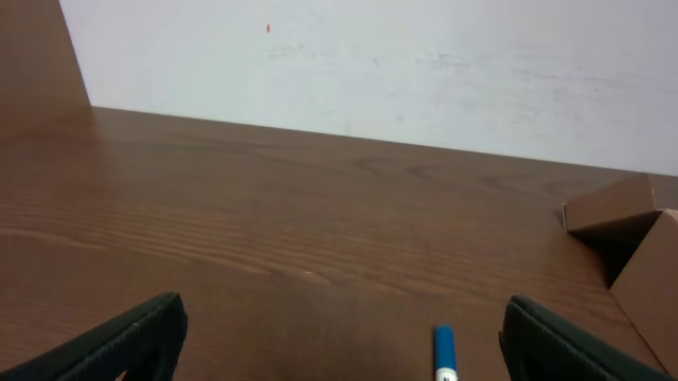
end effector line-up move for the blue marker at (x=445, y=352): right: 8.0 centimeters, down: 15.3 centimeters
fingertip plane to the blue marker at (x=445, y=352): 10.9 centimeters
